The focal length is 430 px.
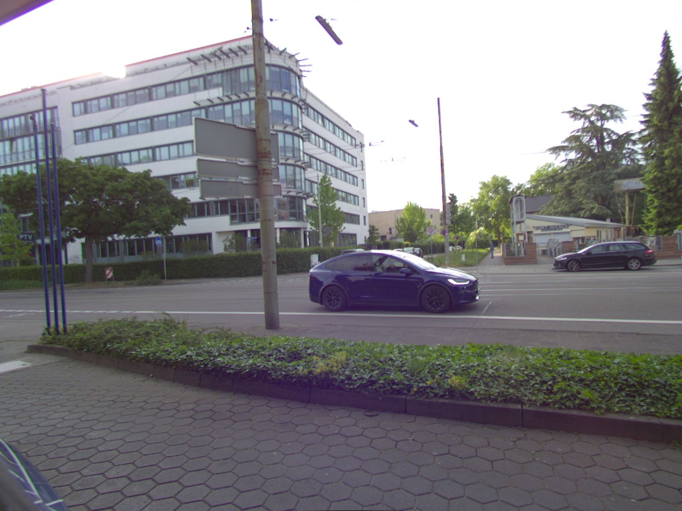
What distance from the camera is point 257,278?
106ft

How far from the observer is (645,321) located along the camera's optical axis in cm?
852

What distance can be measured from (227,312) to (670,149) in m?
40.9

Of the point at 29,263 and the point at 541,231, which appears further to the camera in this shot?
the point at 29,263

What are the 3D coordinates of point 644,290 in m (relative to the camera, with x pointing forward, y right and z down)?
(12.66, 9.28, 1.03)

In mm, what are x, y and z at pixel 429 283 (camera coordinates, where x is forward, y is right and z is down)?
(10995, 2325, 713)

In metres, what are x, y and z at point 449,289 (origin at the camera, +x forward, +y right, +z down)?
(11.06, 2.85, 0.87)

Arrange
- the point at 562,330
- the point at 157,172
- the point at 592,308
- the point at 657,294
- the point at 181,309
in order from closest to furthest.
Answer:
the point at 562,330 → the point at 592,308 → the point at 657,294 → the point at 181,309 → the point at 157,172

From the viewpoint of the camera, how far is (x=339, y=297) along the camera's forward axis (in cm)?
1216

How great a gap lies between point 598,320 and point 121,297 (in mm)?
21688

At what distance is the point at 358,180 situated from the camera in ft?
233

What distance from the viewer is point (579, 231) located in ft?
130

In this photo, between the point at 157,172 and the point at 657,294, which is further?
the point at 157,172

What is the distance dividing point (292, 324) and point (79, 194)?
27.7 meters

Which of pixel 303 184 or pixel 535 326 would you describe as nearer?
pixel 535 326

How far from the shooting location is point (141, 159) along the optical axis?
46.0m

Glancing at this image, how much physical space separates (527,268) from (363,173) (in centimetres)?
5060

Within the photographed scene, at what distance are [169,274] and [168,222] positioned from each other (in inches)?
231

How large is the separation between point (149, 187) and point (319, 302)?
950 inches

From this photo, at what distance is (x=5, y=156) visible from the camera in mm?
52641

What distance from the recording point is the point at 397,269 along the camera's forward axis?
11467 millimetres

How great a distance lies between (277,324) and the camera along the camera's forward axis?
9385 millimetres

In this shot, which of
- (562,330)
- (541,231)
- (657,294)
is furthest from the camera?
(541,231)
